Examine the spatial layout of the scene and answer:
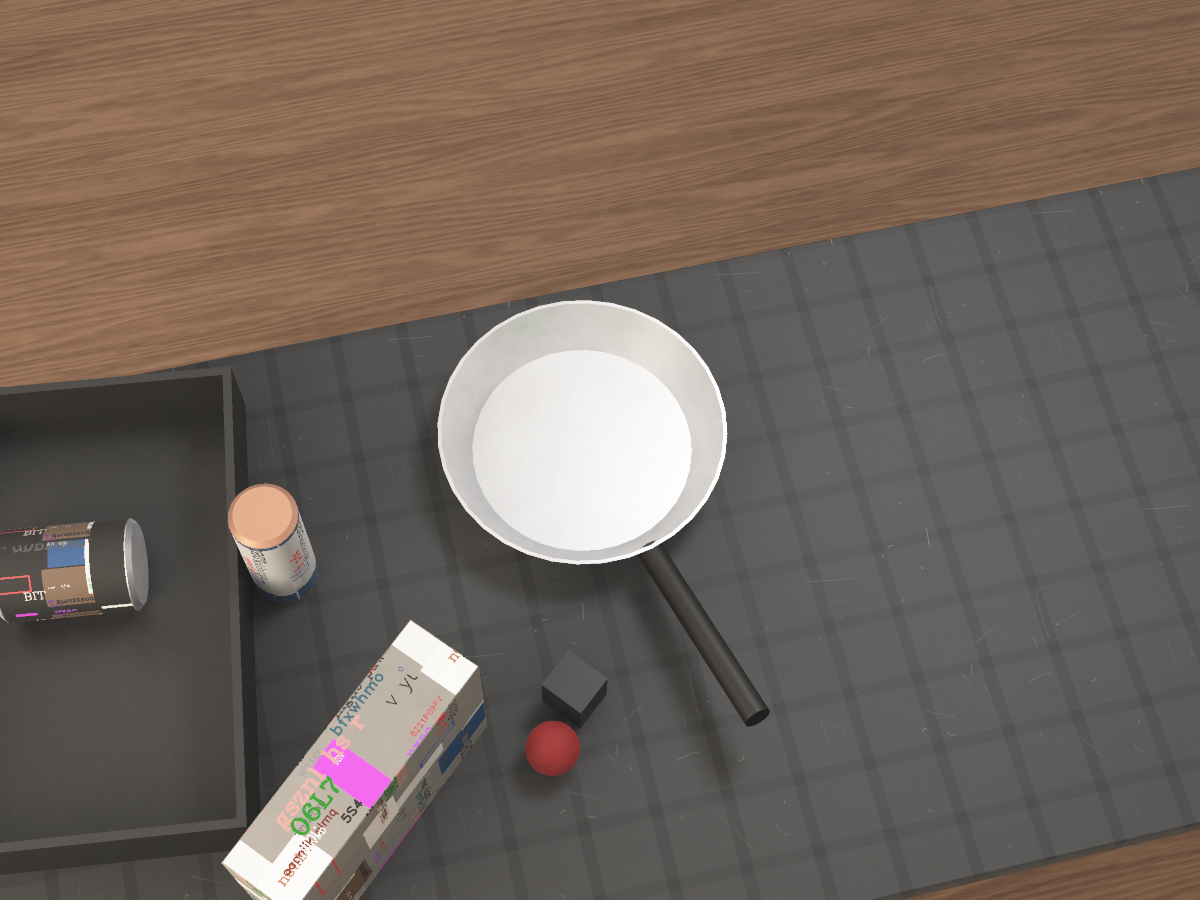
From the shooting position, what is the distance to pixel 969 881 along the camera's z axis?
144.1 cm

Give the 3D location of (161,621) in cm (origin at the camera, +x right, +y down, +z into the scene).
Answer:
(-35.6, 13.9, 149.5)

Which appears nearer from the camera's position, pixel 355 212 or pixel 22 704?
pixel 22 704

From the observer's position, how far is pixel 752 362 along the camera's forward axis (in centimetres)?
160.2

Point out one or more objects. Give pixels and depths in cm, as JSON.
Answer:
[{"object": "ball", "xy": [552, 748], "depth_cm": 141.9}, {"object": "block", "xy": [574, 689], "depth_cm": 143.5}]

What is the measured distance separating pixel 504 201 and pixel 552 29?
0.952ft

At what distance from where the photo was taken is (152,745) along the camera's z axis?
4.770 feet

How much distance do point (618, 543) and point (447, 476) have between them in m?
0.153

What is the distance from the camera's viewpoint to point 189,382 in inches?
59.50

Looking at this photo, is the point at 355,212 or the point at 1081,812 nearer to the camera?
the point at 1081,812

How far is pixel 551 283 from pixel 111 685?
1.103m

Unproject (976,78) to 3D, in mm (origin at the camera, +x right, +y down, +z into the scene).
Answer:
(529, -522, 2588)

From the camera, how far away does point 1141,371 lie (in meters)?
1.606

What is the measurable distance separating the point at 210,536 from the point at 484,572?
0.752 feet

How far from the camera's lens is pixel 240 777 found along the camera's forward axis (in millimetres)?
1372

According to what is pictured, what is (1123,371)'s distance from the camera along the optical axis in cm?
160.5

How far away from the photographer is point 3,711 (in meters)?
1.463

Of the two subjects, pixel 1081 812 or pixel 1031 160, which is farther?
pixel 1031 160
